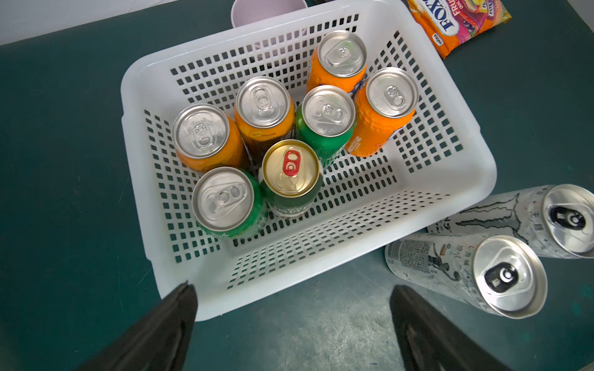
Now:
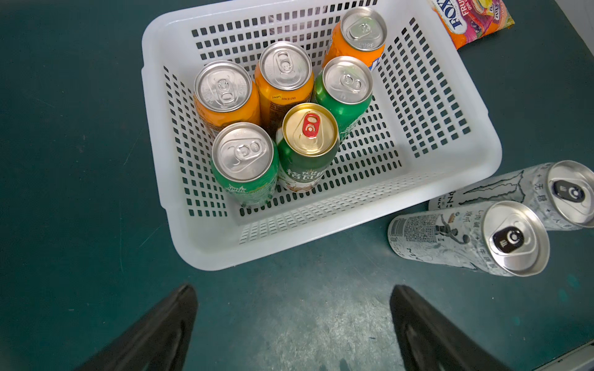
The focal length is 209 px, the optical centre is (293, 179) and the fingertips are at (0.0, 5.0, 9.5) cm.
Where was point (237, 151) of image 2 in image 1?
[217, 197]
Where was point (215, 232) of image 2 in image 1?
[205, 274]
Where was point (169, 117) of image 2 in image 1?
[151, 163]
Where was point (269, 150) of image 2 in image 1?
[249, 193]
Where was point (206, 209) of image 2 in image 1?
[195, 250]
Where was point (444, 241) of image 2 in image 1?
[437, 274]
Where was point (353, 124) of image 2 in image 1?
[338, 151]
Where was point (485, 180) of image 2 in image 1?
[480, 202]
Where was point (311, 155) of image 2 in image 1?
[292, 196]
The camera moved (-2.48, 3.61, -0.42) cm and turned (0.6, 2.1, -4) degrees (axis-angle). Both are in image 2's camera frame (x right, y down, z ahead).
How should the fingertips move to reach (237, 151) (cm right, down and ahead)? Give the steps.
Match in image 1: (217, 197)
Lens distortion: small
With the camera's turn undone = (217, 197) rotated by (-0.6, -2.1, 4) degrees = (207, 194)
Disparity in y = 194 - 151 = 43 px
Pixels from centre = 194 - 179 = 15 px
Depth = (focal length * move down - pixels from centre * move ahead) / disparity = (209 * 3.61 - 15 * (-0.42)) / 43 = (754.49 - (-6.3)) / 43 = 760.79 / 43 = 17.7 cm
Right of the camera = (x - centre x) * depth / focal length = (237 - 293) * 17.7 / 209 = -4.7 cm
Down from the camera = (y - centre y) * depth / focal length = (151 - 179) * 17.7 / 209 = -2.4 cm
Offset = (right, down, depth) - fingertips = (-4.7, -2.4, 17.7) - (0.0, 5.0, 9.5) = (-4.7, -7.4, 8.2) cm
Between the fingers? no
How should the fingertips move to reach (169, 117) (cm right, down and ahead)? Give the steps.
Match in image 1: (151, 163)
Lens distortion: small
With the camera's turn undone = (151, 163) rotated by (-0.6, -2.1, 4) degrees = (141, 154)
Disparity in y = 154 - 117 = 37 px
Pixels from centre = 154 - 179 = -25 px
Depth = (focal length * move down - pixels from centre * move ahead) / disparity = (209 * 3.61 - (-25) * (-0.42)) / 37 = (754.49 - 10.5) / 37 = 743.99 / 37 = 20.1 cm
Right of the camera ≈ -12.0 cm
Down from the camera ≈ -5.6 cm
Offset = (right, down, depth) - fingertips = (-12.0, -5.6, 20.1) - (0.0, 5.0, 9.5) = (-12.0, -10.6, 10.6) cm
Between the fingers? no
